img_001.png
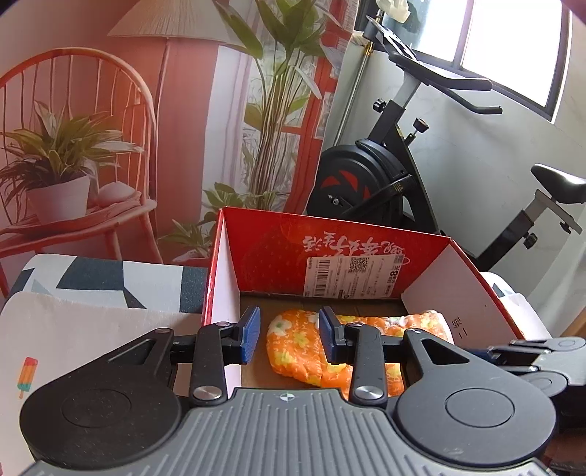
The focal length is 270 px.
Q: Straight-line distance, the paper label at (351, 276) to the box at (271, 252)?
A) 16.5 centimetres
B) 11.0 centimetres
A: B) 11.0 centimetres
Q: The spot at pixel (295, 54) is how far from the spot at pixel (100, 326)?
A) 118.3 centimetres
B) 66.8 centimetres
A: B) 66.8 centimetres
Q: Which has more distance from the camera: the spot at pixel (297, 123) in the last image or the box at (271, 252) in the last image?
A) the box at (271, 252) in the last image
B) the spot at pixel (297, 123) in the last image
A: B) the spot at pixel (297, 123) in the last image
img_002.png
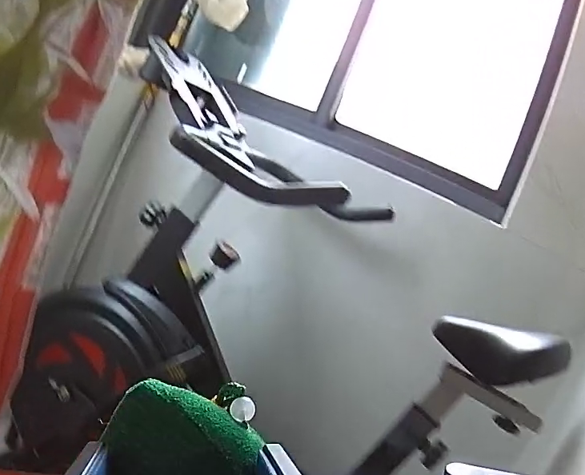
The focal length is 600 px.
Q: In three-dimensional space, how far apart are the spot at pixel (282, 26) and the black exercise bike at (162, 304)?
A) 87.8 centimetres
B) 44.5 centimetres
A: A) 87.8 centimetres
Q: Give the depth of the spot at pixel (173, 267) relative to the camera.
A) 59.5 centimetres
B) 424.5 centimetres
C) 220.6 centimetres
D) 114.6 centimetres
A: D) 114.6 centimetres
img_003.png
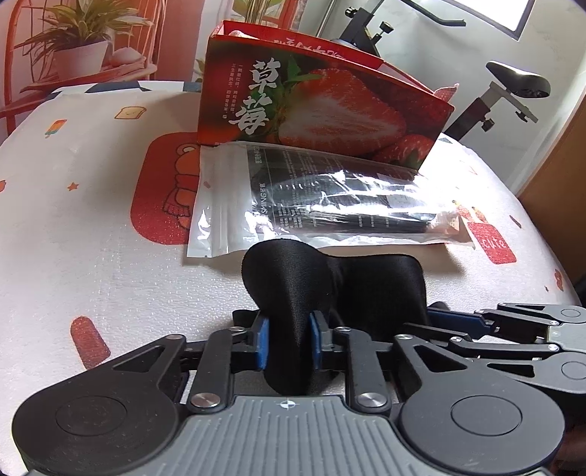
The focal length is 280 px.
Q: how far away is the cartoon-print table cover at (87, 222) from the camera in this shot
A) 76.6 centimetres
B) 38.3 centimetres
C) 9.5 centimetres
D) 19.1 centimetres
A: D) 19.1 centimetres
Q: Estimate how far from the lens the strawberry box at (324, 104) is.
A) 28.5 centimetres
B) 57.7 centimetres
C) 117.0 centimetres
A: A) 28.5 centimetres
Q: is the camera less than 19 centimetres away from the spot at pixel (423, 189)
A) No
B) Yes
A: A) No
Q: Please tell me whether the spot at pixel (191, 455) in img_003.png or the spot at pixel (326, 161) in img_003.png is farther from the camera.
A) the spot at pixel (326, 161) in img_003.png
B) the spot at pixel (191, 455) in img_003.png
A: A) the spot at pixel (326, 161) in img_003.png
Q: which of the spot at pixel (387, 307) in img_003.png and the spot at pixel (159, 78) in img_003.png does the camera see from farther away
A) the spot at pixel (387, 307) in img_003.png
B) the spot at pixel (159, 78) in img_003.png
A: B) the spot at pixel (159, 78) in img_003.png
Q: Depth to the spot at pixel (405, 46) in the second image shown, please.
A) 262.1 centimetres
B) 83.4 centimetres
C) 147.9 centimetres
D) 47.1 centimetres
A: C) 147.9 centimetres
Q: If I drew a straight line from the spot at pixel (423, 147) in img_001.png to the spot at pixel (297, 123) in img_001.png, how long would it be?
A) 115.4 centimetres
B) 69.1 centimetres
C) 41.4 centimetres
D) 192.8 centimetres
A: B) 69.1 centimetres
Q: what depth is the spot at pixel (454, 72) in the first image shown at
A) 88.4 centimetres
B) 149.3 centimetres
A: A) 88.4 centimetres
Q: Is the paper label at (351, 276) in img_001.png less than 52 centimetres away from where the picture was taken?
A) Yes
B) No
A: A) Yes
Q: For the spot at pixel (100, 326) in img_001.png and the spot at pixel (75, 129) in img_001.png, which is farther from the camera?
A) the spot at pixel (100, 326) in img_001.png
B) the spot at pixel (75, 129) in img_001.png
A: B) the spot at pixel (75, 129) in img_001.png
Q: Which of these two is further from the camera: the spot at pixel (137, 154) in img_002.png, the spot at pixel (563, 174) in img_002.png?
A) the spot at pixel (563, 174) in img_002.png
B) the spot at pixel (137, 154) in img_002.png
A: B) the spot at pixel (137, 154) in img_002.png
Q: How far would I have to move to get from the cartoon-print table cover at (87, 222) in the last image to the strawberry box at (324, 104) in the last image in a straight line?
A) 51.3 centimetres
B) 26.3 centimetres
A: B) 26.3 centimetres
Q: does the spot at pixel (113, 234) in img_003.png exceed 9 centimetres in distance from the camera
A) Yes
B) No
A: A) Yes
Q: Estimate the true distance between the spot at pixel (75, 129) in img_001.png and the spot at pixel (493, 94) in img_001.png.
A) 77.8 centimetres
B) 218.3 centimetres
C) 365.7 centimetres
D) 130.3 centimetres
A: D) 130.3 centimetres
